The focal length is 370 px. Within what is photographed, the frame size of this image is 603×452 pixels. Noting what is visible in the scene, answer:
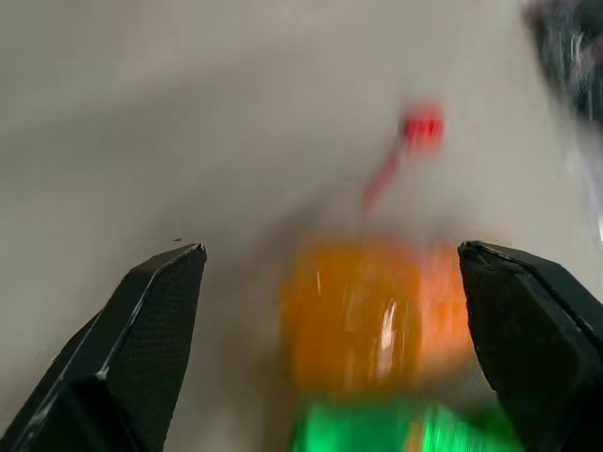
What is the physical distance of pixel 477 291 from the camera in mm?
89

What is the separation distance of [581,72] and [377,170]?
0.29 meters

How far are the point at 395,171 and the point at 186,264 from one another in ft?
0.51

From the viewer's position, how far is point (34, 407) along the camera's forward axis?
54 mm

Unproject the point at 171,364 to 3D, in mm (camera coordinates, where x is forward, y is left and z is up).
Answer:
(76, 26, -29)

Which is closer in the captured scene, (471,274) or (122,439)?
(122,439)

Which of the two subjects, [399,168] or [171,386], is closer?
[171,386]

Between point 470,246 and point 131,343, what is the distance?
0.267 feet

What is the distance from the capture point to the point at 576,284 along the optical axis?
0.07 m

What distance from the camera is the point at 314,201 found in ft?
0.59

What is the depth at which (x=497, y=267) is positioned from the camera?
8.1 cm

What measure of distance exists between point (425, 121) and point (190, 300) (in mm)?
203

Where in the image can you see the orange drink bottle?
(377, 315)

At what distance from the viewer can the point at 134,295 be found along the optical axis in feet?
0.22

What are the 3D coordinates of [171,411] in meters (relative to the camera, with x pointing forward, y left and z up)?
(0.075, 0.026, -0.038)

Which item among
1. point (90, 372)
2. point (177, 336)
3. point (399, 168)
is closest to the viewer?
point (90, 372)

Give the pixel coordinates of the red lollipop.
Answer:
[415,132]

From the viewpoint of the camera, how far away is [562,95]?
0.36 meters

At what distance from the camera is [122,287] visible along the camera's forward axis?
0.07 m
